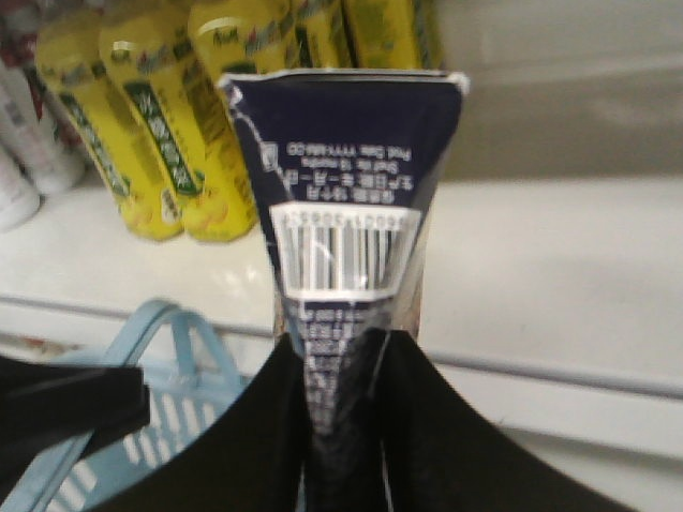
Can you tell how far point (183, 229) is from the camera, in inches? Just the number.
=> 18.1
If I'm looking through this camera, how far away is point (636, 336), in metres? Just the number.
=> 0.268
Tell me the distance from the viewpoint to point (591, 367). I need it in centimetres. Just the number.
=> 26.2
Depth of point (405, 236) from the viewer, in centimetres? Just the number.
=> 9.0
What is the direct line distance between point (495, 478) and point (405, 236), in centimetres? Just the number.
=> 4.0
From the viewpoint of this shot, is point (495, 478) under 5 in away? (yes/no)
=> Yes
